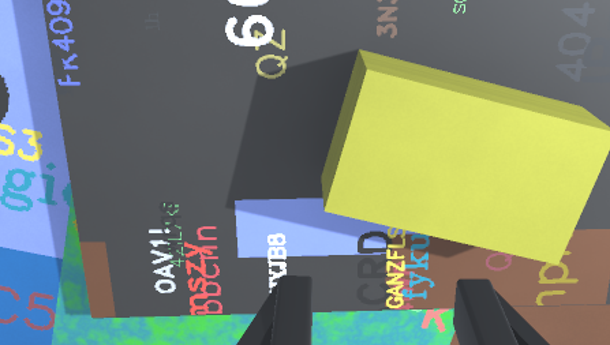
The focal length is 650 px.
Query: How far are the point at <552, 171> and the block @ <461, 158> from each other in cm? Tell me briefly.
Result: It comes to 2.8 centimetres.
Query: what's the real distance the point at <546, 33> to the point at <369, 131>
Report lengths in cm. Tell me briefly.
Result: It comes to 6.8 centimetres.
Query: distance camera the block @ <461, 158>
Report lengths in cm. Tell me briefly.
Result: Roughly 19.4 centimetres.
